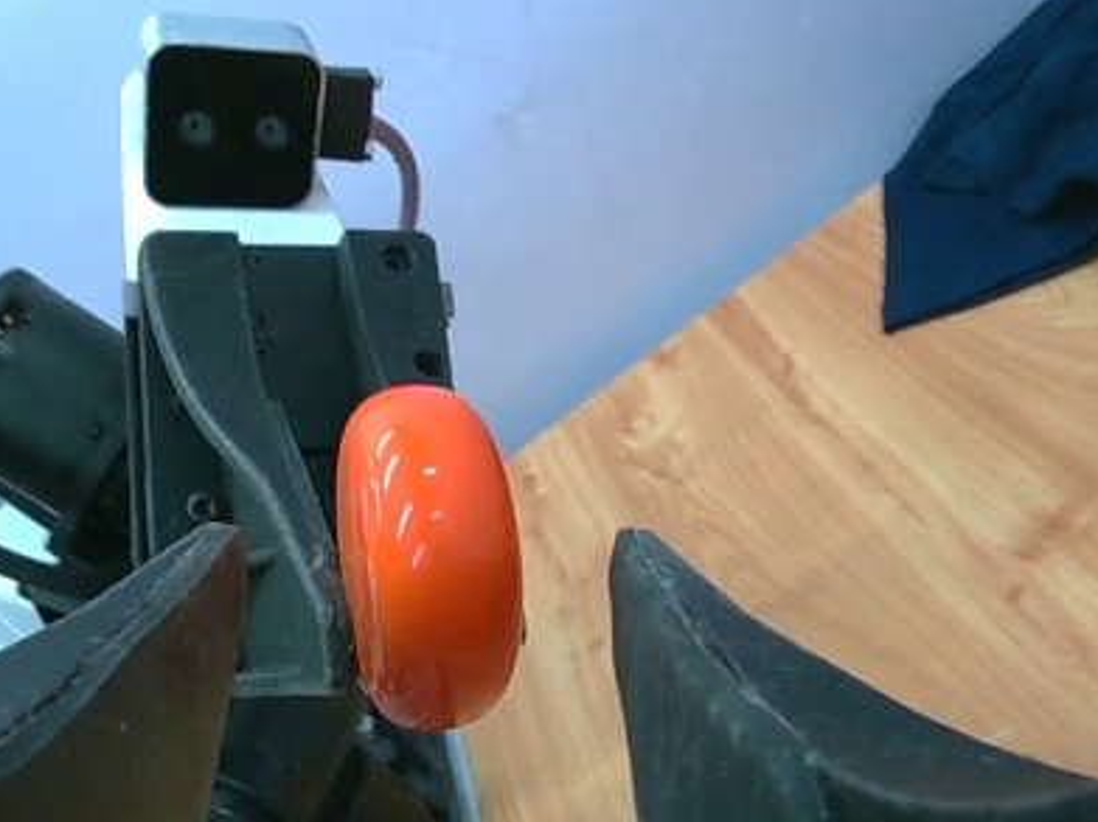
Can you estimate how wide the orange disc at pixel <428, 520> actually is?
Roughly 27 millimeters.
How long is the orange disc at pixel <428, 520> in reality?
around 54 millimeters
